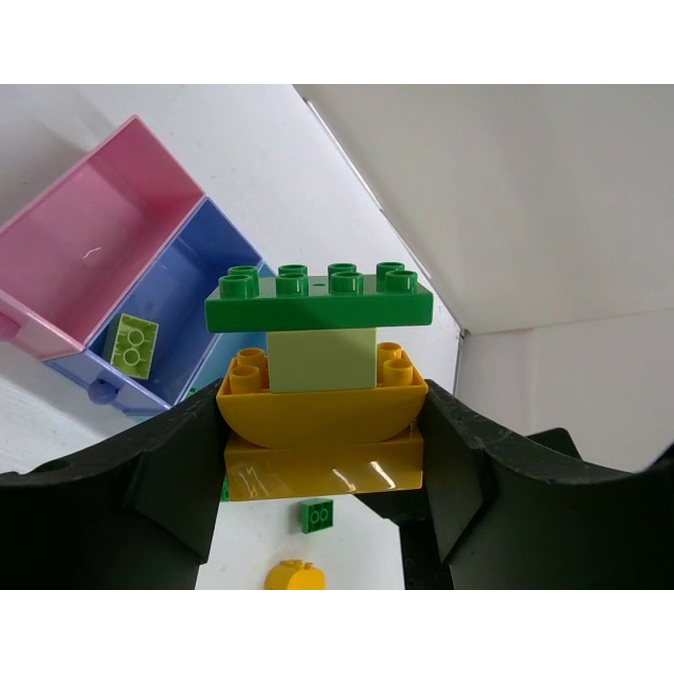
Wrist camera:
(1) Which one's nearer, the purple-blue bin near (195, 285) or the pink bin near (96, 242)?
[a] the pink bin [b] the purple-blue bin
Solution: [a] the pink bin
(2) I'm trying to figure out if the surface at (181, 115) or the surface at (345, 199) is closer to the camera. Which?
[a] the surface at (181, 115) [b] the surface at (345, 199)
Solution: [a] the surface at (181, 115)
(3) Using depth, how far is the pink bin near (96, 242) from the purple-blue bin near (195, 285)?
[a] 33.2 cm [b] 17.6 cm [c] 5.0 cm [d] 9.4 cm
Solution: [d] 9.4 cm
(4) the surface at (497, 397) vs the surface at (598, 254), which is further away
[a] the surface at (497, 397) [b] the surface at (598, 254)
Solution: [a] the surface at (497, 397)
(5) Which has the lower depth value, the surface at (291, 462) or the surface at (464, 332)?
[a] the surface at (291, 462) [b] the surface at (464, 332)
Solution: [a] the surface at (291, 462)
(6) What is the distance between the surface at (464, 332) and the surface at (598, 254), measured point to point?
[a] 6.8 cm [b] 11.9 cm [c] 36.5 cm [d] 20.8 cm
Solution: [c] 36.5 cm
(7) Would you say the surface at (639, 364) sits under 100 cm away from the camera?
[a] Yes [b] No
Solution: [a] Yes
